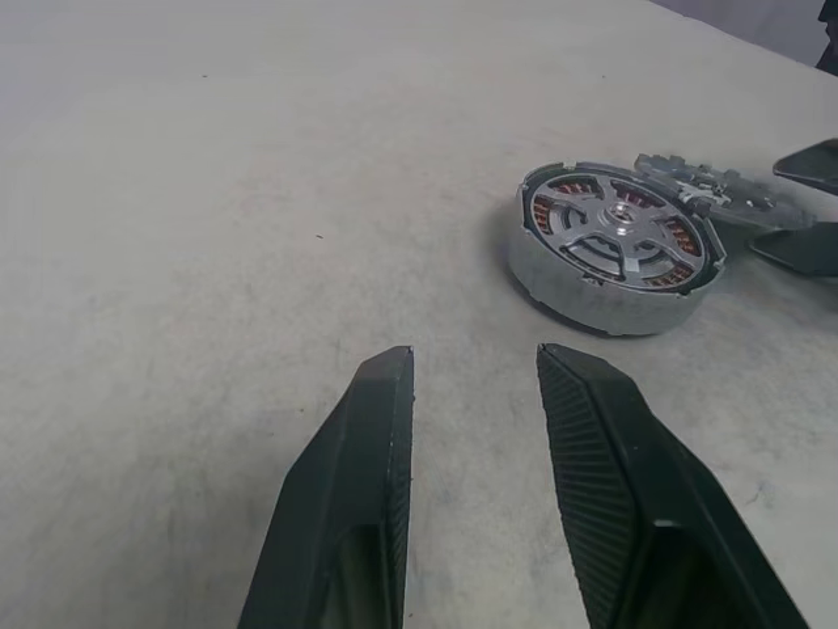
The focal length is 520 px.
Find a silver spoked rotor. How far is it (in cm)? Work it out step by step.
Position in the image: (604, 222)
Endpoints: (542, 183), (694, 278)
Apparent size = sqrt((694 - 542)^2 + (278 - 183)^2) = 179 px
Physical size: about 7.0 cm
Depth = focal length * physical size / apparent size = 520 * 7.0 / 179 = 20.3 cm
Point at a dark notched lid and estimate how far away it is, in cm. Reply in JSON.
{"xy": [633, 492], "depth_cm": 6.3}
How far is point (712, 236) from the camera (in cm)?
20.8
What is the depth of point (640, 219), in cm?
20.9
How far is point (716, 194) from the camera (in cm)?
22.8
